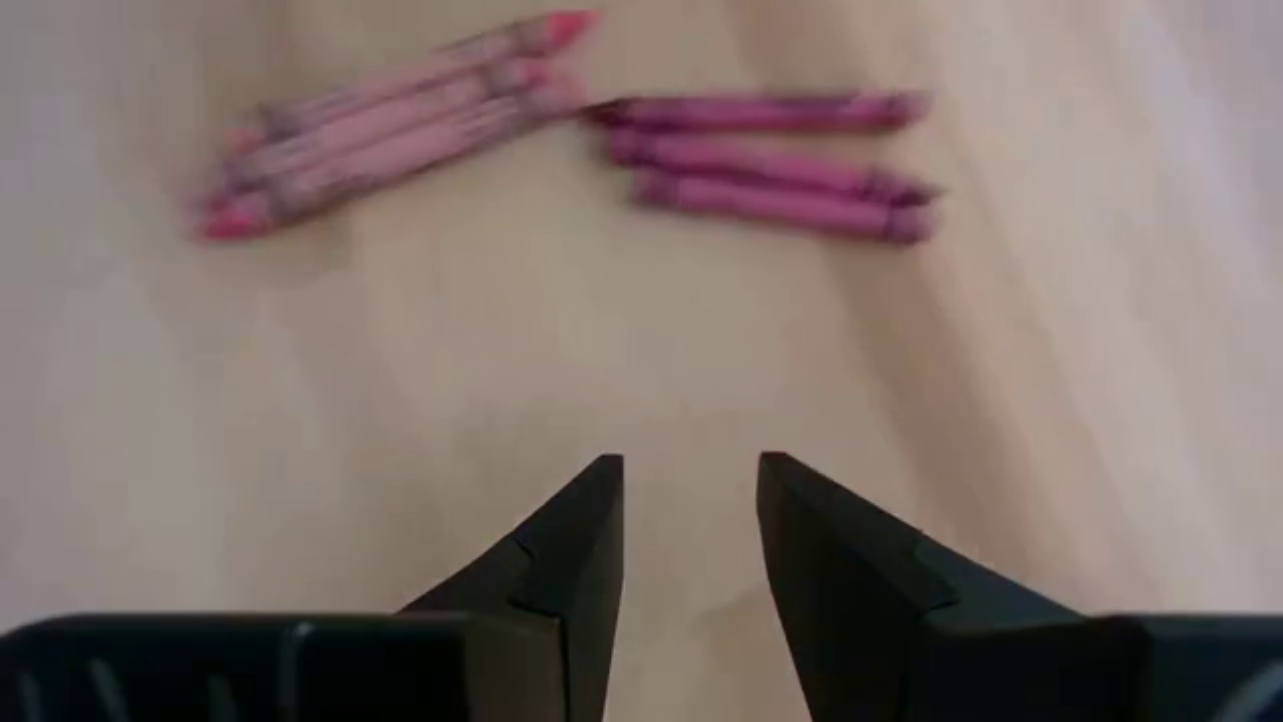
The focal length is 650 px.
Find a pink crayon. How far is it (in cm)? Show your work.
Pixel: (295, 193)
Edge pixels: (205, 227), (579, 93)
Apparent size = sqrt((579 - 205)**2 + (227 - 93)**2) = 397 px
Actual size ~ 9.3 cm
Distance = focal length * actual size / apparent size = 650 * 9.3 / 397 = 15.2 cm
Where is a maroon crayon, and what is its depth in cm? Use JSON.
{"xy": [879, 111], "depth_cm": 17.3}
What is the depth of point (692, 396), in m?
0.16
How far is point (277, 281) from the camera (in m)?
0.15
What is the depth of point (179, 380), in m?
0.14
